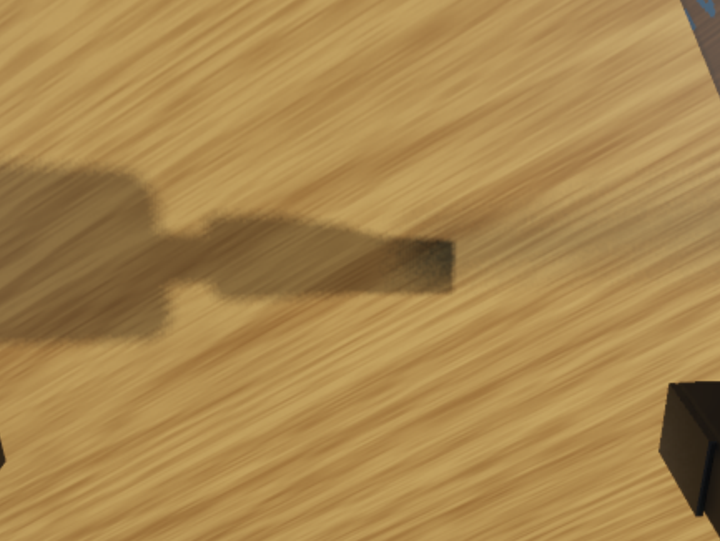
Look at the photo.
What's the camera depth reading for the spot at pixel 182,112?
~0.162 metres.
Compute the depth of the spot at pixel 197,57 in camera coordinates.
~0.158 metres.
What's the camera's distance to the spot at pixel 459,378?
~0.187 metres.
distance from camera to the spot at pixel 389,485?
~0.200 metres.
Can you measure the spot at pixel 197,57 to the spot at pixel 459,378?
~0.099 metres.
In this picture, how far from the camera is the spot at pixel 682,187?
~0.167 metres.
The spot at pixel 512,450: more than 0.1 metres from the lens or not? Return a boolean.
True
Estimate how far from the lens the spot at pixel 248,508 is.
~0.204 metres.
